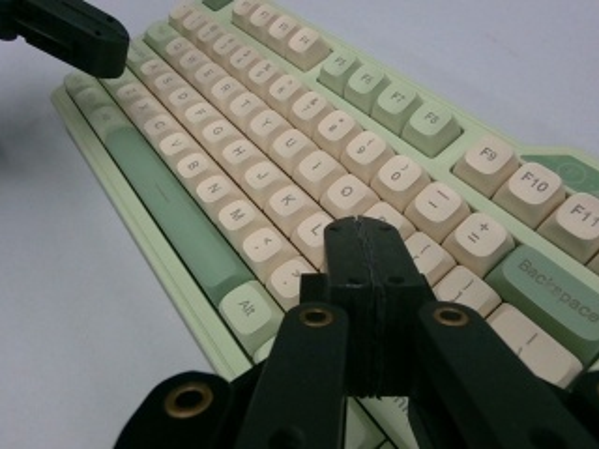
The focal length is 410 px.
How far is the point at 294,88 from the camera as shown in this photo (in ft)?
0.631

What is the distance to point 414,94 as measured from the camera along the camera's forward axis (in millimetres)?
168

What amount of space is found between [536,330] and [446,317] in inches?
2.68

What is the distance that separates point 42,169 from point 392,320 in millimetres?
250

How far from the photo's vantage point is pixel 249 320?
139 mm

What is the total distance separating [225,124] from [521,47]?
17.7cm

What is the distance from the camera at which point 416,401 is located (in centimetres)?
7.0

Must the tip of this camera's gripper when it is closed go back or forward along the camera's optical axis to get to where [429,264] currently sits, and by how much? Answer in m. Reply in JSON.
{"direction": "forward", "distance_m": 0.022}

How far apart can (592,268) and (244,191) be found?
0.132 m

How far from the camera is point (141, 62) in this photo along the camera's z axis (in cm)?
24.1

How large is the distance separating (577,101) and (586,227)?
11.2 cm

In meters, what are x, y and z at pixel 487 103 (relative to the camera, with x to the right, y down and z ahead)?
(0.100, -0.064, 0.210)

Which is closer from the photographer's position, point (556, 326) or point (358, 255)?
point (358, 255)

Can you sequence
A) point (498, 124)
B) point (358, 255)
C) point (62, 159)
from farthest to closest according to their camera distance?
point (62, 159), point (498, 124), point (358, 255)

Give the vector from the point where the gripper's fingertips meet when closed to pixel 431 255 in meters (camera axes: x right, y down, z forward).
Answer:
(0.030, 0.004, 0.024)

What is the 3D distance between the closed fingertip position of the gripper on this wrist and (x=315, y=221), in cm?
4.4

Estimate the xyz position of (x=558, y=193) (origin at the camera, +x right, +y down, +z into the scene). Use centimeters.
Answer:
(8.8, -1.0, 13.2)

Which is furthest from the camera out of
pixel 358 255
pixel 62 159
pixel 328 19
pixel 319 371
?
pixel 328 19

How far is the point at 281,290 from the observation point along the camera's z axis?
14.2 cm

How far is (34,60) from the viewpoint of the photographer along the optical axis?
0.327 m

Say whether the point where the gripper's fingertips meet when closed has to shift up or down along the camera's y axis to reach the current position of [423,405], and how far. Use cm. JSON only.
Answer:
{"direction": "down", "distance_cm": 2.4}

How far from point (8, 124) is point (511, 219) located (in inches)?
12.35

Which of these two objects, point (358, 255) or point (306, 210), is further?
point (306, 210)

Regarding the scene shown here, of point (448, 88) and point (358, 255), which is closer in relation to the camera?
point (358, 255)

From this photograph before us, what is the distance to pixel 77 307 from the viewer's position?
0.190 metres

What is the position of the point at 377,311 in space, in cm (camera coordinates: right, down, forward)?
(1.4, 1.6, 7.3)

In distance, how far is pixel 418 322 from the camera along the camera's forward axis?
66mm
